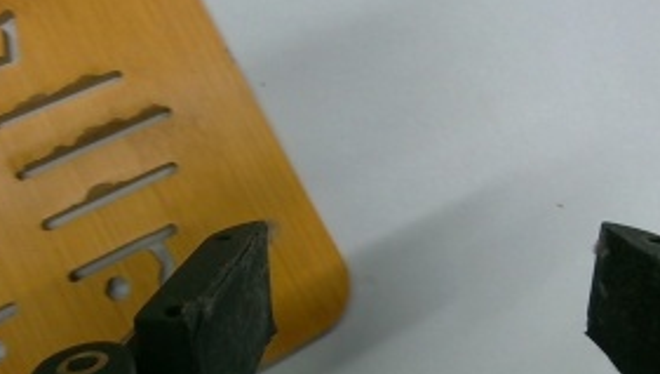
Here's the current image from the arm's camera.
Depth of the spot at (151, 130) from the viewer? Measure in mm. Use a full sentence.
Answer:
The camera is separated from the spot at (151, 130) by 146 millimetres.
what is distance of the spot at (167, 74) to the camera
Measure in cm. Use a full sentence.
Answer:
In this image, the depth of the spot at (167, 74) is roughly 15.0 centimetres.
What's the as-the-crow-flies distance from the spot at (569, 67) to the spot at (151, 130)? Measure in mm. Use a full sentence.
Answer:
The 3D distance between the spot at (569, 67) and the spot at (151, 130) comes to 134 millimetres.
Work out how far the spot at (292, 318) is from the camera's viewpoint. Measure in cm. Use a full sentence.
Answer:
The range from the camera to the spot at (292, 318) is 13.8 centimetres.
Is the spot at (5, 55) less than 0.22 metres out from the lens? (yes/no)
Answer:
Yes
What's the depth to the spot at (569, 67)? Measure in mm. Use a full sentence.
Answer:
The spot at (569, 67) has a depth from the camera of 168 millimetres.
